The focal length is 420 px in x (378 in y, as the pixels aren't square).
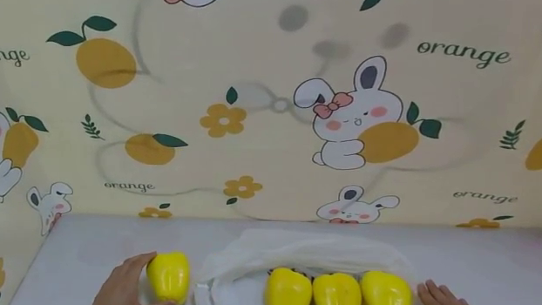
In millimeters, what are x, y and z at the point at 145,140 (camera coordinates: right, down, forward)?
(-204, -23, 662)

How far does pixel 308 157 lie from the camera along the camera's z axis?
70.6 centimetres

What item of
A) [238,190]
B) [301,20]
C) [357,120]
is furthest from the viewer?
[238,190]

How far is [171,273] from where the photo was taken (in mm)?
659

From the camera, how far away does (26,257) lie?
721mm

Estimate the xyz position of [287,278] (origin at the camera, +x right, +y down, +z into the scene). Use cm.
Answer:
(2.5, 22.0, 67.3)

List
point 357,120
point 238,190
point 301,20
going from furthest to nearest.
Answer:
point 238,190 → point 357,120 → point 301,20

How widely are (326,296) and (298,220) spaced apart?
0.23m

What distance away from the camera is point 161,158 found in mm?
702

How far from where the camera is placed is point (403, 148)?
697mm

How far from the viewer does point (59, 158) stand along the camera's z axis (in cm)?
73.3

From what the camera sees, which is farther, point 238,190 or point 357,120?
point 238,190

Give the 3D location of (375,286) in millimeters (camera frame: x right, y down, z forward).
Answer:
(154, 226, 676)

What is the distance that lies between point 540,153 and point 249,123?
435 mm

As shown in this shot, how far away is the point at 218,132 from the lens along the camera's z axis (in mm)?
649

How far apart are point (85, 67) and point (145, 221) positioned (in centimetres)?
43.6

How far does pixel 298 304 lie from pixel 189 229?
0.965 feet

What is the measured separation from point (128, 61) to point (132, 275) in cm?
35.0

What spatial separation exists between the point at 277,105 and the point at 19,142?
1.430 feet

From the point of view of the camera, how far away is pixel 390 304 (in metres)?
0.66

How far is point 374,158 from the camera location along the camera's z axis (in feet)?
2.33

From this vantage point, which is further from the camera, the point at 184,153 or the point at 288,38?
the point at 184,153
